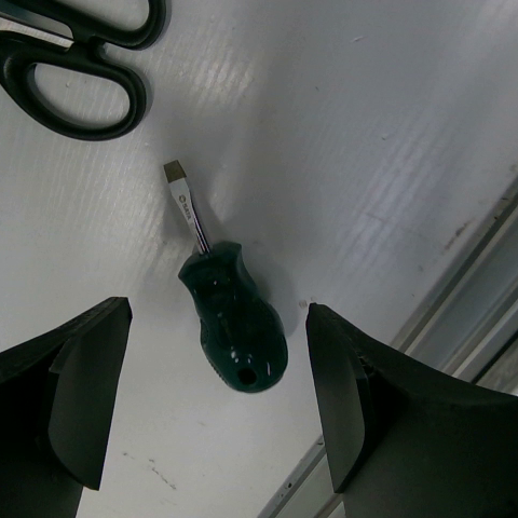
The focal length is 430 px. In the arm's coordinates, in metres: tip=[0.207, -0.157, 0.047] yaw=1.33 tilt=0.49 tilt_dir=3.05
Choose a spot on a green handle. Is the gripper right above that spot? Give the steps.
Green handle: pixel (243, 335)
Spot straight below the gripper: (217, 298)
Error right in the picture ≈ 0.010 m
Error up in the picture ≈ -0.014 m
Picture right, in the arm's axes = (cos(yaw), sin(yaw)) = (cos(1.33), sin(1.33)) = (0.238, 0.971)
Picture up, in the arm's axes = (-sin(yaw), cos(yaw)) = (-0.971, 0.238)
Move = error right · picture right + error up · picture up = 0.010 · (0.238, 0.971) + (-0.014) · (-0.971, 0.238) = (0.016, 0.006) m
Target = tip + move = (0.207, -0.157) + (0.016, 0.006) = (0.223, -0.151) m
Distance to move = √(0.016² + 0.006²) = 0.017 m
Lined up (within 0.02 m)? 0.017 < 0.02, so yes
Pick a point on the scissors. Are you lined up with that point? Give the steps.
Scissors: pixel (12, 54)
Spot straight below the gripper: (217, 298)
Error right in the picture ≈ -0.074 m
Error up in the picture ≈ 0.083 m
Picture right, in the arm's axes = (cos(yaw), sin(yaw)) = (cos(1.33), sin(1.33)) = (0.238, 0.971)
Picture up, in the arm's axes = (-sin(yaw), cos(yaw)) = (-0.971, 0.238)
Move = error right · picture right + error up · picture up = -0.074 · (0.238, 0.971) + 0.083 · (-0.971, 0.238) = (-0.098, -0.052) m
Target = tip + move = (0.207, -0.157) + (-0.098, -0.052) = (0.109, -0.209) m
Distance to move = √((-0.098)² + (-0.052)²) = 0.111 m
Lined up (within 0.02 m)? 0.111 ≥ 0.02, so no
